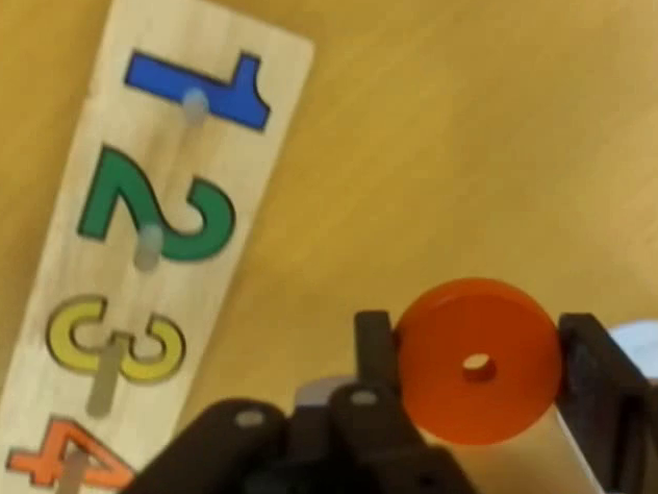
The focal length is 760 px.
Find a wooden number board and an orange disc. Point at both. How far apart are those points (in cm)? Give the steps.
Wooden number board: at (167, 173), depth ≈ 21.3 cm
Orange disc: at (477, 335), depth ≈ 16.1 cm
Offset across the image ≈ 8.7 cm
Depth offset = 21.3 − 16.1 = 5.2 cm
Straight-line distance = √(offset across the image² + depth offset²) = √(8.7² + 5.2²) = 10.1 cm
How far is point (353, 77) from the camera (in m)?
0.223
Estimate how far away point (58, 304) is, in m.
0.223
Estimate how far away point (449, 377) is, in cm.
16.4
